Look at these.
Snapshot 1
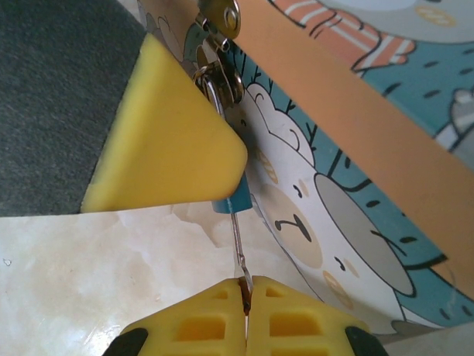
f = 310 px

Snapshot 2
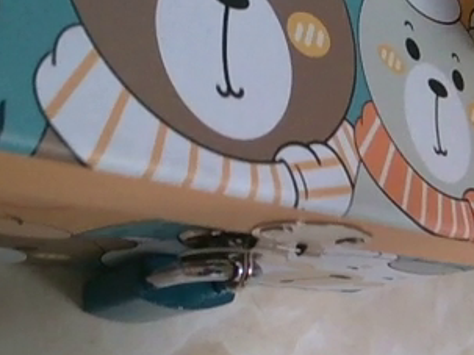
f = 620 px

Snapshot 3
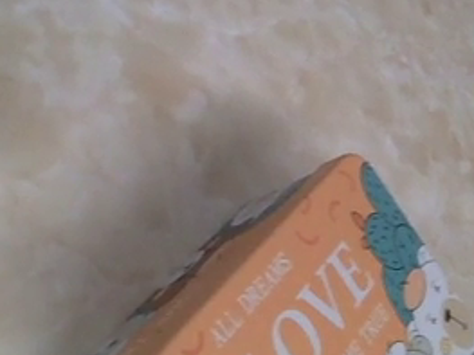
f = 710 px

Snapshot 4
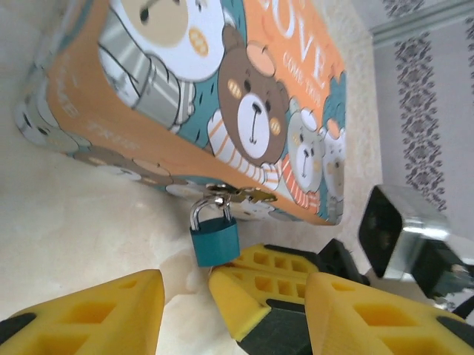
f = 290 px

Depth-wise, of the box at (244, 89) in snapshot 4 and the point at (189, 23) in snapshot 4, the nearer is the point at (189, 23) in snapshot 4.
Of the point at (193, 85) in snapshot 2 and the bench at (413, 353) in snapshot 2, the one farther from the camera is the bench at (413, 353) in snapshot 2.
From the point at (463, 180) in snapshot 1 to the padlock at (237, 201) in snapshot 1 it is 5.6 cm.
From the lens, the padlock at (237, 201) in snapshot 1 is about 8.7 cm away.
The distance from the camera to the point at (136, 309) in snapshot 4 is 7.0 cm.
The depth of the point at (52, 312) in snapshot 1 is 16.6 cm.
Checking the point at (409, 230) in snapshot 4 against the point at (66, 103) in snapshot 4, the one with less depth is the point at (66, 103) in snapshot 4.
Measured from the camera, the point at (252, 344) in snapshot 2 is 16.3 cm away.
